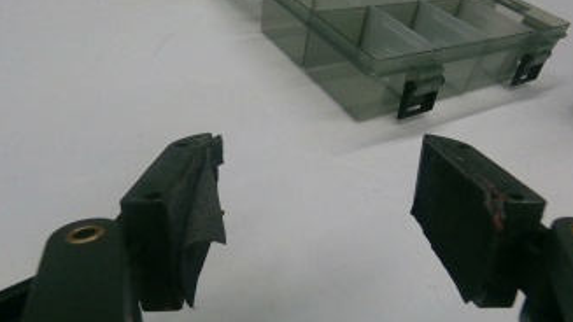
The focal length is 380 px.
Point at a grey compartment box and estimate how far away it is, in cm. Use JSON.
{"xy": [400, 42], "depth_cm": 32.2}
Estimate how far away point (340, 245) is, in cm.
21.6
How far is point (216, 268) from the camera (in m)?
0.196
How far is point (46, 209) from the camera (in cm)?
19.7
